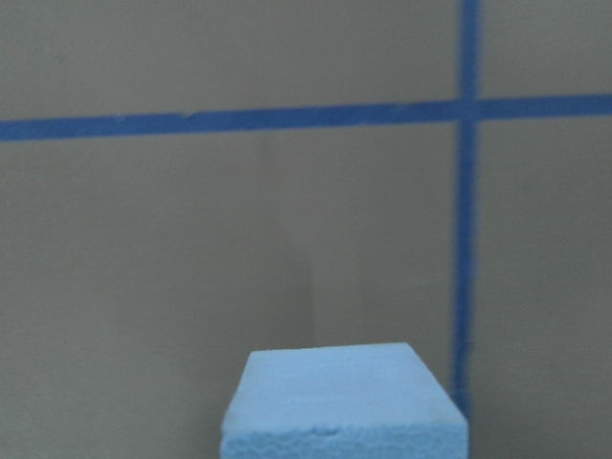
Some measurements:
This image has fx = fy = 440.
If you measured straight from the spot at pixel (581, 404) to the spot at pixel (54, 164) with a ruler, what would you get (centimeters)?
Roughly 30.2 centimetres in a straight line.
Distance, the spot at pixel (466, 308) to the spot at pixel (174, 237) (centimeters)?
Around 15.4 centimetres, point to point.
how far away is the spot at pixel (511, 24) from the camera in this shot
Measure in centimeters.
Approximately 21.7 centimetres.
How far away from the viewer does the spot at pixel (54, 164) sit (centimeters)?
Estimated at 22.6 centimetres.
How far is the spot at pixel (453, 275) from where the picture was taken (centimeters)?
Looks like 22.8 centimetres.
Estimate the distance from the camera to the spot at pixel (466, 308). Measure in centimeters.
It's about 22.9 centimetres away.
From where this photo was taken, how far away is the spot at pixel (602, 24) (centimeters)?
21.6 centimetres or so.
